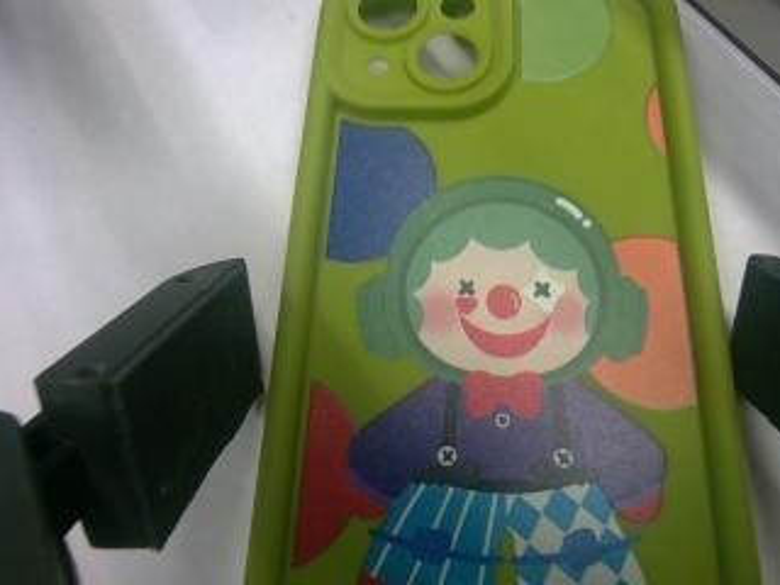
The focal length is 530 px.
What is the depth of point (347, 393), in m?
0.09
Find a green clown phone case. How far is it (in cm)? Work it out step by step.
Position in the image: (500, 444)
Edges: (283, 292), (717, 292)
Size in pixels = 717 − 283 = 434 px
True size ≈ 7.5 cm
Depth = focal length × true size ÷ size in pixels = 530 × 7.5 ÷ 434 = 9.2 cm
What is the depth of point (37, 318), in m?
0.10
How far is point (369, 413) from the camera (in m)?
0.09
